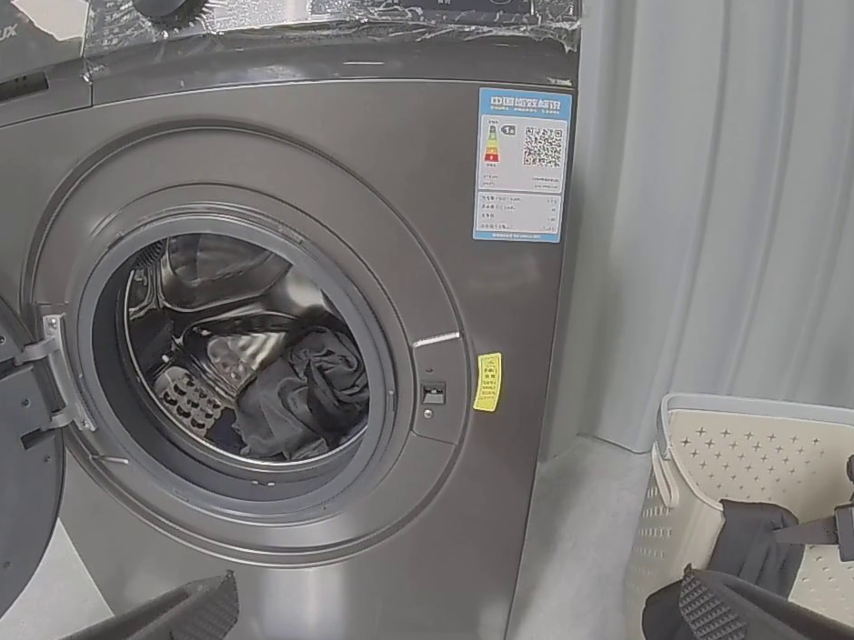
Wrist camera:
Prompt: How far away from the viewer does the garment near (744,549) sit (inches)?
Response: approx. 16.2 inches

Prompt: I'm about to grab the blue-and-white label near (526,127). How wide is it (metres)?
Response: approx. 0.067 metres

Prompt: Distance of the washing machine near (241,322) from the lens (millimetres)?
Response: approx. 706 millimetres

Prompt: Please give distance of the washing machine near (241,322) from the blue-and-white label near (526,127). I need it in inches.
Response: approx. 22.0 inches

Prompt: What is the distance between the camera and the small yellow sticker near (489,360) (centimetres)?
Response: approx. 39.2 centimetres

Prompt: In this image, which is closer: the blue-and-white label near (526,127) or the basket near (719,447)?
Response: the blue-and-white label

